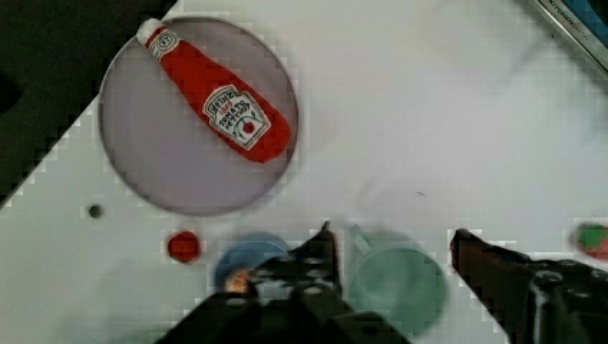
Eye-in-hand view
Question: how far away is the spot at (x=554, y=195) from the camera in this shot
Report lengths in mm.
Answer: That's 585 millimetres.

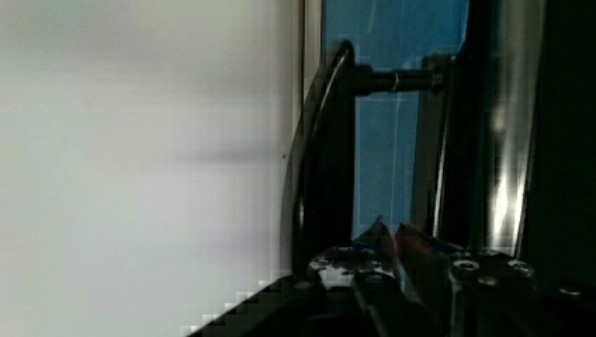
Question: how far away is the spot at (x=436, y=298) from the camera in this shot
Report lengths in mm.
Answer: That's 134 millimetres.

